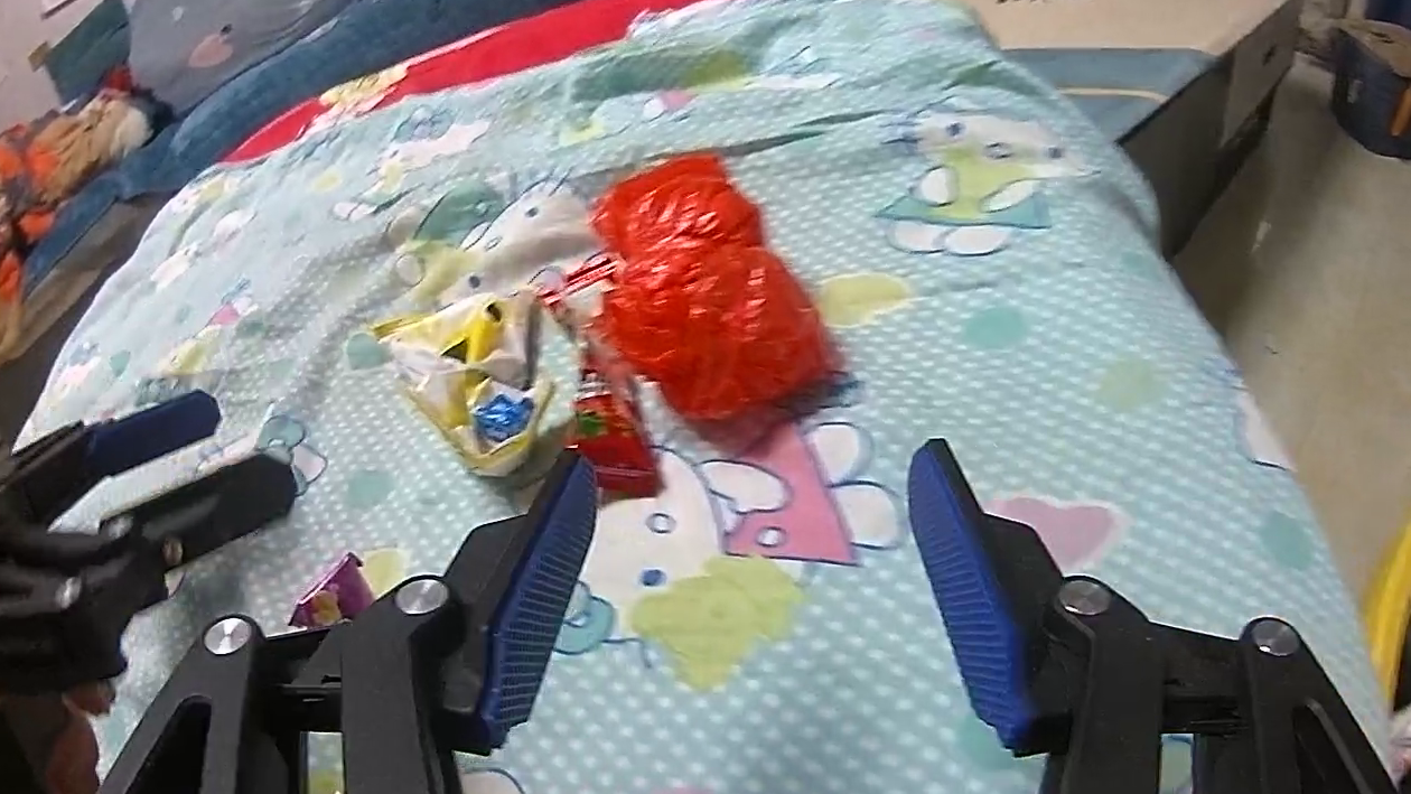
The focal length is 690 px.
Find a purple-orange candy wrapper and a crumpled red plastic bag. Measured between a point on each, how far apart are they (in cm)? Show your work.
Purple-orange candy wrapper: pixel (333, 589), depth ≈ 16.8 cm
Crumpled red plastic bag: pixel (709, 291), depth ≈ 20.4 cm
Gap in the image plane ≈ 14.4 cm
Depth gap = 20.4 - 16.8 = 3.6 cm
Straight-line distance = sqrt(gap in the image plane^2 + depth gap^2) = sqrt(14.4^2 + 3.6^2) = 14.8 cm
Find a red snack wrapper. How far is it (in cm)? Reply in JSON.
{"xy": [615, 437], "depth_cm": 20.7}
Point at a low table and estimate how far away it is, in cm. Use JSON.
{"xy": [1169, 0], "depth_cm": 77.1}
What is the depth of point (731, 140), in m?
0.315
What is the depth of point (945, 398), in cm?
21.1
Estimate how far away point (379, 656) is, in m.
0.062
